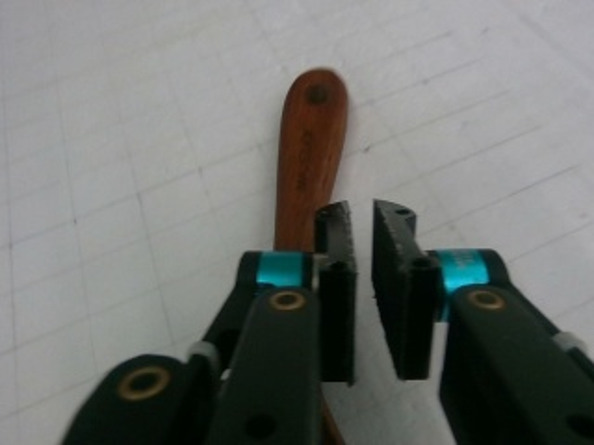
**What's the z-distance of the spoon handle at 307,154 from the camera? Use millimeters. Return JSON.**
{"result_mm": 131}

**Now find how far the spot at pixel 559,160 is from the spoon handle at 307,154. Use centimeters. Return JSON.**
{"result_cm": 8.6}

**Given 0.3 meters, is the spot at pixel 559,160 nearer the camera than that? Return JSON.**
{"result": true}

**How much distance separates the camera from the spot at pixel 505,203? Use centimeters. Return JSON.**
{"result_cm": 12.8}

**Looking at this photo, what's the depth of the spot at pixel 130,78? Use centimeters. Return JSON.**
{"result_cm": 18.2}

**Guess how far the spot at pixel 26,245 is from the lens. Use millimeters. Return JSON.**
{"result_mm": 149}

